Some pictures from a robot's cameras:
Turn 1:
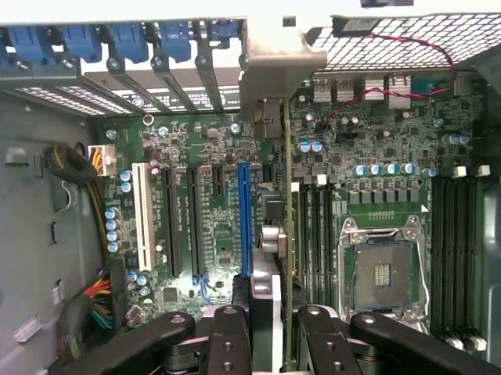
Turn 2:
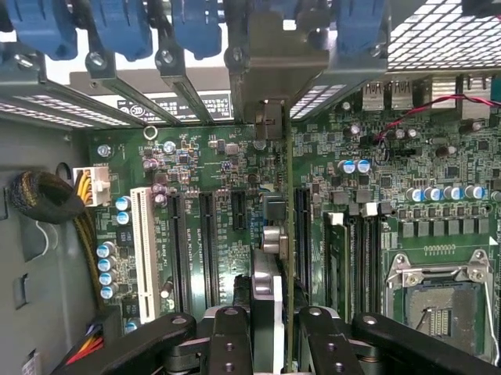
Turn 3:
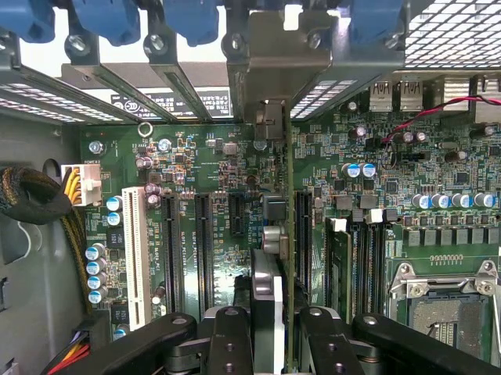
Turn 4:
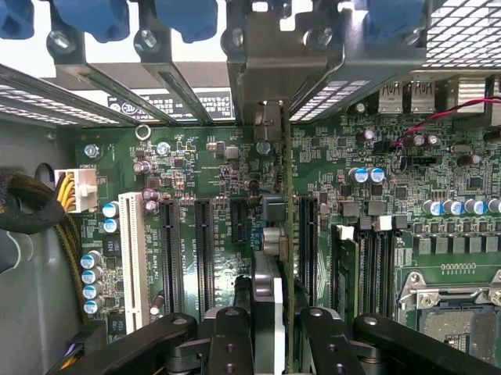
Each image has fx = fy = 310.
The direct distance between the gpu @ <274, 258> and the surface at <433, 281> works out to twelve centimetres.
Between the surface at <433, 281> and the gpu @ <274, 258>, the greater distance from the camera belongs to the surface at <433, 281>.
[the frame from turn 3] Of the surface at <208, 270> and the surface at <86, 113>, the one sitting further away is the surface at <208, 270>.
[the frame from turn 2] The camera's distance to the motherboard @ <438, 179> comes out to twenty-one centimetres.
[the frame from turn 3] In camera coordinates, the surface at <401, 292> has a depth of twenty centimetres.
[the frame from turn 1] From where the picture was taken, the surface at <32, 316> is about seventeen centimetres away.
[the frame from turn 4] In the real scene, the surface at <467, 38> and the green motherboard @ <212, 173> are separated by thirteen centimetres, point to point.
